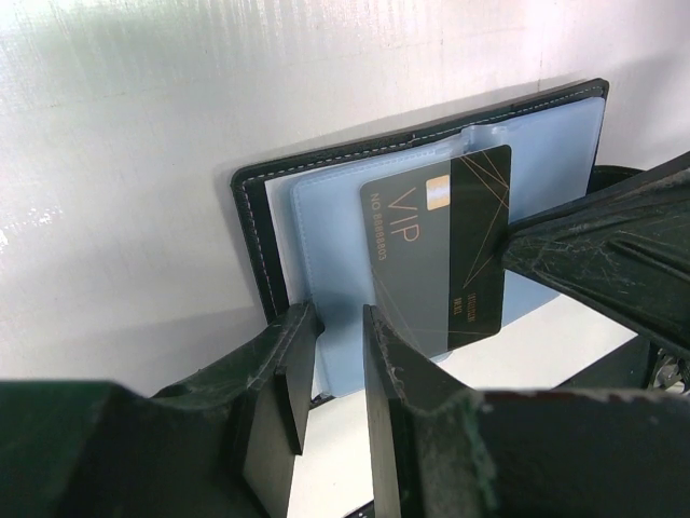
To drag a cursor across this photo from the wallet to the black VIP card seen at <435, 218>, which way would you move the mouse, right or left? right
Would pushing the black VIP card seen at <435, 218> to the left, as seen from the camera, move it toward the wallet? yes
